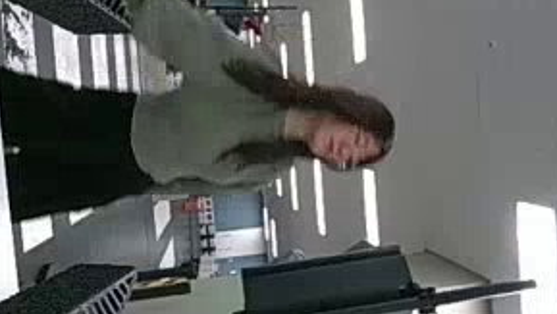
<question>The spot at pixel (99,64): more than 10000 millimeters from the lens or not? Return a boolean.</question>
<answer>False</answer>
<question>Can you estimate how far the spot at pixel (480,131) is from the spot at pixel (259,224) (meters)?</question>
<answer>Looks like 8.597 meters.</answer>
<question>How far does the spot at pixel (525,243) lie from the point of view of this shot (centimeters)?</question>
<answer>It's 221.9 centimeters away.</answer>
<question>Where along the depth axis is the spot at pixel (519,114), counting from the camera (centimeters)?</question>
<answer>216.9 centimeters, roughly.</answer>
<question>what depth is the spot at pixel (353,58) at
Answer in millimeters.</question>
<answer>Somewhere near 4690 millimeters.</answer>
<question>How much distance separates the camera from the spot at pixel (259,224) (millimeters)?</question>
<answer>Around 10742 millimeters.</answer>
